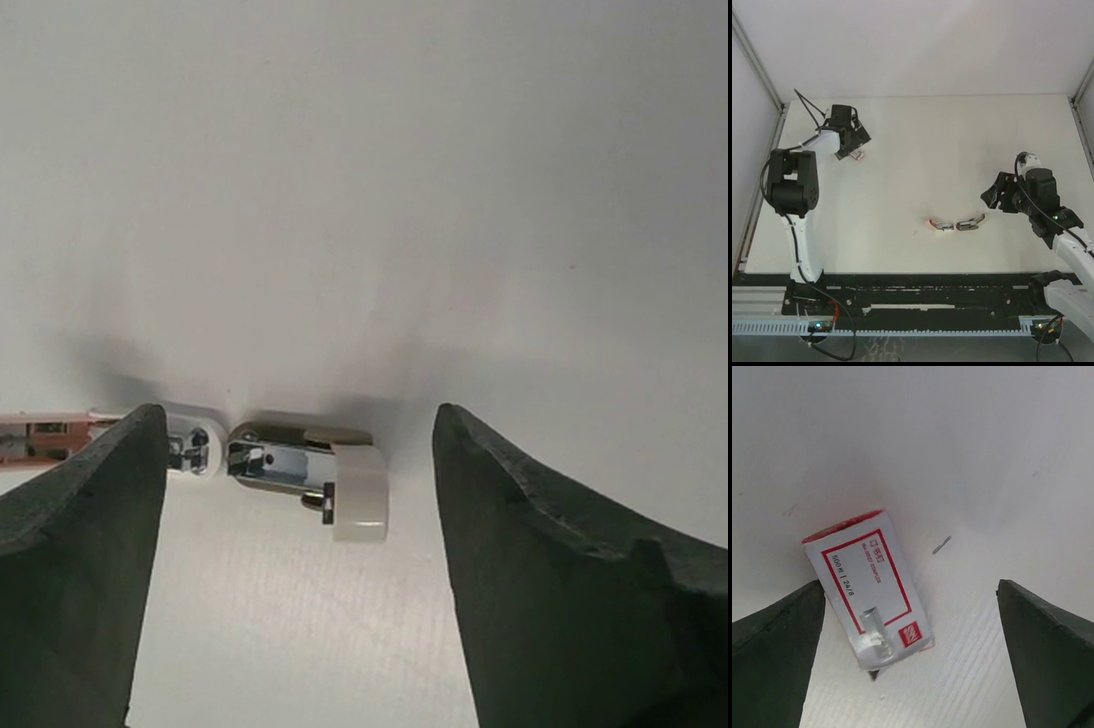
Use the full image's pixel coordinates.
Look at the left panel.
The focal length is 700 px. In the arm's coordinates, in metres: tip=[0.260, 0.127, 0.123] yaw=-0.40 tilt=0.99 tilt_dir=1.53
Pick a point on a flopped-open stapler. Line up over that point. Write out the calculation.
Flopped-open stapler: at (327, 467)
Where the gripper would land: (455, 387)
Error right in the image ≈ -0.041 m
Error up in the image ≈ -0.029 m
Image right, in the arm's axes = (cos(yaw), sin(yaw)) = (cos(-0.40), sin(-0.40)) = (0.921, -0.389)
Image up, in the arm's axes = (-sin(yaw), cos(yaw)) = (0.389, 0.921)
Move = error right × image right + error up × image up = -0.041 × (0.921, -0.389) + (-0.029) × (0.389, 0.921) = (-0.049, -0.011) m
New position = tip + move = (0.260, 0.127) + (-0.049, -0.011) = (0.211, 0.116) m
Length of the move = √((-0.049)² + (-0.011)²) = 0.050 m
Lined up before the move (within 0.02 m)? 0.050 ≥ 0.02, so no
